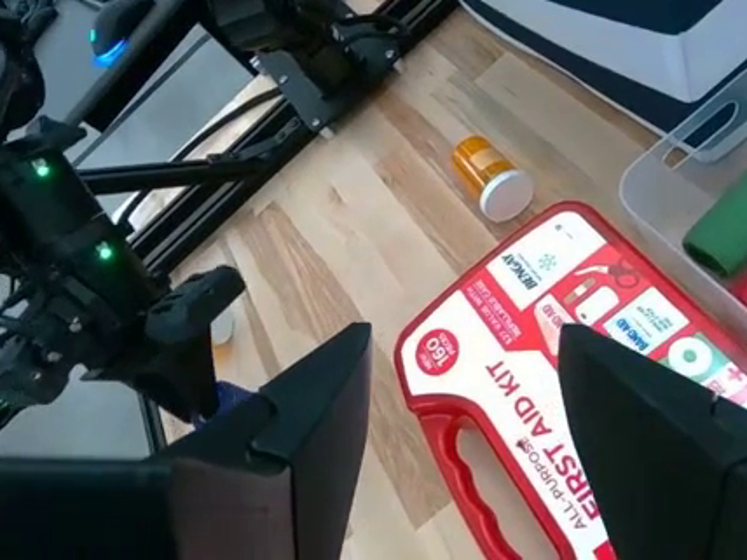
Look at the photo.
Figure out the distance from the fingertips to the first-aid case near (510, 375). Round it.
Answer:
23 cm
